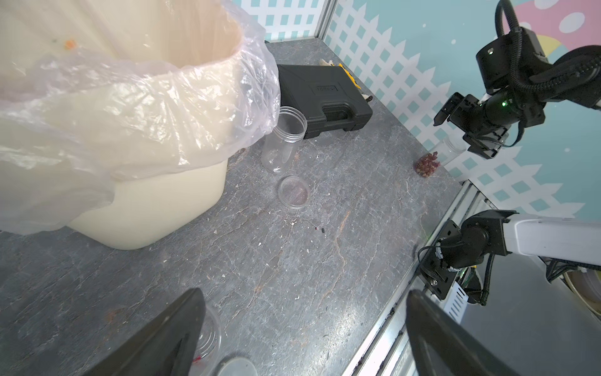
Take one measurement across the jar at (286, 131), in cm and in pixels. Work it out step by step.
Real span ≈ 12.7 cm
Edges: (268, 171), (296, 109)
Span in pixels = sqrt((296 - 268)^2 + (171 - 109)^2) = 68 px
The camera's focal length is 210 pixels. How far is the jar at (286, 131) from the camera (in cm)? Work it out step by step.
Depth = focal length * real span / span in pixels = 210 * 12.7 / 68 = 39.2 cm
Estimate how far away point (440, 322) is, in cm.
7.2
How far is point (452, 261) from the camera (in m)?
0.447
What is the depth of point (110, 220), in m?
0.204
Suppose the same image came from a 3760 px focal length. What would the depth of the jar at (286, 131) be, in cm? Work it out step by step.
Depth = focal length * real span / span in pixels = 3760 * 12.7 / 68 = 702.2 cm
